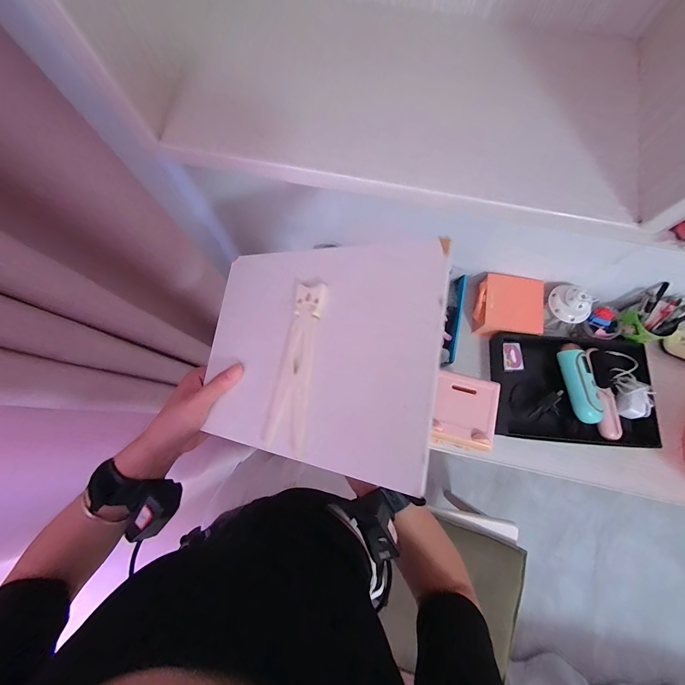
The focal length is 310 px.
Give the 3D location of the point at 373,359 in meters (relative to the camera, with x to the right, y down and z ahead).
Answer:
(0.026, 0.014, 0.254)

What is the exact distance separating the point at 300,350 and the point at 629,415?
0.709m

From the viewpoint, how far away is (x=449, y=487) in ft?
4.343

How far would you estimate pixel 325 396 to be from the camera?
0.264 metres

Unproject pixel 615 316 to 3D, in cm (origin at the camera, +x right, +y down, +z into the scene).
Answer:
(60.3, -5.8, 68.0)

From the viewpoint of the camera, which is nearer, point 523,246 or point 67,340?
point 67,340

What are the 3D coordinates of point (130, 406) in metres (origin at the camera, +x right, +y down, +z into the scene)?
(-0.295, 0.088, 0.428)

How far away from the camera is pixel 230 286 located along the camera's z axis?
0.349m

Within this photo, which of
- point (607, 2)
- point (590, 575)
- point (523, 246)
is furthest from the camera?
point (590, 575)

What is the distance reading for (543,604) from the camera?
47.12 inches

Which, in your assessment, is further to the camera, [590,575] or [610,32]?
[590,575]

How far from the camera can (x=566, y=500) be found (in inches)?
50.37

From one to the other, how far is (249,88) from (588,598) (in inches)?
74.14

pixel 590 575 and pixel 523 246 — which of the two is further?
pixel 590 575

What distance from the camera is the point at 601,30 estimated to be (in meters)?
0.277

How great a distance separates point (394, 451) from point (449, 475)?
1.253 m

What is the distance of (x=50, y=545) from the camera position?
0.317 m

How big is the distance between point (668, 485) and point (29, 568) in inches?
41.92

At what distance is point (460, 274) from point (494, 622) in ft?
2.979

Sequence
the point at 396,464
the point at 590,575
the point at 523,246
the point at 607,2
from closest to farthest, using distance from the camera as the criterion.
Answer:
the point at 396,464 → the point at 607,2 → the point at 523,246 → the point at 590,575

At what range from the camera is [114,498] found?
313mm

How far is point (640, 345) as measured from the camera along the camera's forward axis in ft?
2.174

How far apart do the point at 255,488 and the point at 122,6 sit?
0.536 metres
